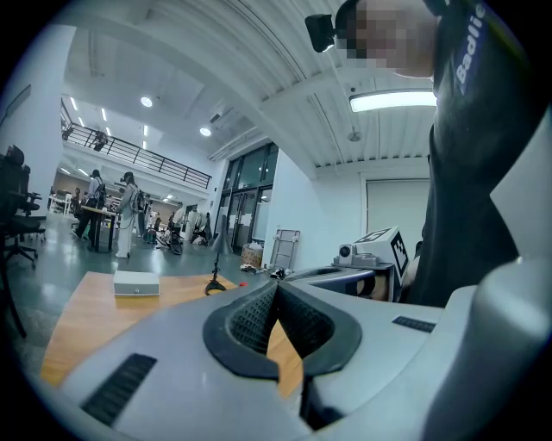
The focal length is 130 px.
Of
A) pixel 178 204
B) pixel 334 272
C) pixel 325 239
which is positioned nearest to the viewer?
pixel 334 272

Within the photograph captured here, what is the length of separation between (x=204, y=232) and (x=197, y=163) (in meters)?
2.893

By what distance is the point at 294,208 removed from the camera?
2987 mm

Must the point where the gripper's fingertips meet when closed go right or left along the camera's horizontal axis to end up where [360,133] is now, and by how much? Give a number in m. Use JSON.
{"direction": "right", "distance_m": 1.052}

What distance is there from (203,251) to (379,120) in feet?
16.085

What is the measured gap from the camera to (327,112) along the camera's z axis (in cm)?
140.0

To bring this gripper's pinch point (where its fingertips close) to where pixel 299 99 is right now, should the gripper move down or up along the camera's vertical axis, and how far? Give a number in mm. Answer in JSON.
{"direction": "up", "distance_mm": 1567}

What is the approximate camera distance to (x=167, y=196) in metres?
4.301

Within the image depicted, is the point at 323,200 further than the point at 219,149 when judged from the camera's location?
No

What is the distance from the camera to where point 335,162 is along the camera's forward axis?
241.9cm

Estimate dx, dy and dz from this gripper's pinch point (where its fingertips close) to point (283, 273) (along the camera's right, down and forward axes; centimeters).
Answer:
(13.6, 106.9, 247.0)

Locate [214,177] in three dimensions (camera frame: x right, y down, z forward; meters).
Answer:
(-2.650, -1.824, 5.115)

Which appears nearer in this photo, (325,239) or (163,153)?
(325,239)

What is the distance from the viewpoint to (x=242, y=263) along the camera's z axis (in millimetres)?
3263

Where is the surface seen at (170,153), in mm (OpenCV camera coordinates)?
(-3965, -2471, 3767)

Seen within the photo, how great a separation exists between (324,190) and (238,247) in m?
3.096

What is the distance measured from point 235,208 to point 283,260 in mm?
2698

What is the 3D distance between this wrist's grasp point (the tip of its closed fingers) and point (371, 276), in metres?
0.100

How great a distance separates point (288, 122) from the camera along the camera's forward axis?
168.4cm

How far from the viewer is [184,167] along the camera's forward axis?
4.264 metres

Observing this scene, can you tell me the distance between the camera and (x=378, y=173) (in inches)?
83.28

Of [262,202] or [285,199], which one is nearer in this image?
[285,199]

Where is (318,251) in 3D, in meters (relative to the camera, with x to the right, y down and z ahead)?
(0.849, 0.654, 2.506)

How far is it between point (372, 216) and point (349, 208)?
0.473 m

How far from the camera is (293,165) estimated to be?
3.226 metres

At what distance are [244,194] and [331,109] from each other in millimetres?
3623

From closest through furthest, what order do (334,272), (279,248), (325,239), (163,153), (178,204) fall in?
1. (334,272)
2. (325,239)
3. (279,248)
4. (163,153)
5. (178,204)
